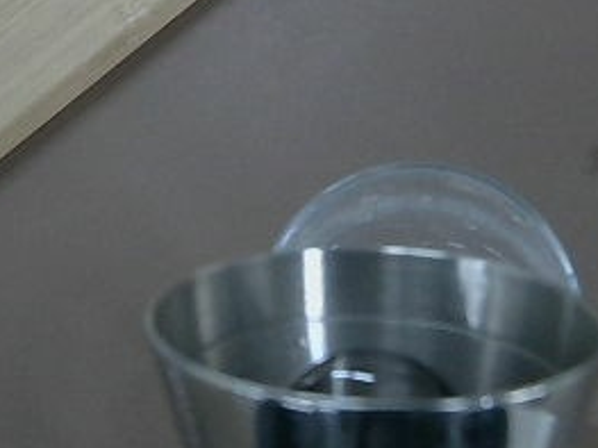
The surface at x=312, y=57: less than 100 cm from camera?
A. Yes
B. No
A
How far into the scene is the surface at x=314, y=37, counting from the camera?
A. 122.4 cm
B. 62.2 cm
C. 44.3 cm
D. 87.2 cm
C
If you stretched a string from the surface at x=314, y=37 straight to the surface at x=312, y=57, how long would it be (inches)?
0.4 in
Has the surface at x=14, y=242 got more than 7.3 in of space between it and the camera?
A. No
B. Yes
B
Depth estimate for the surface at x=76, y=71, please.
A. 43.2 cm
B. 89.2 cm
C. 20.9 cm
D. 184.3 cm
A
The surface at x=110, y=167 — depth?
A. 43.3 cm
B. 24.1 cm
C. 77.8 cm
A
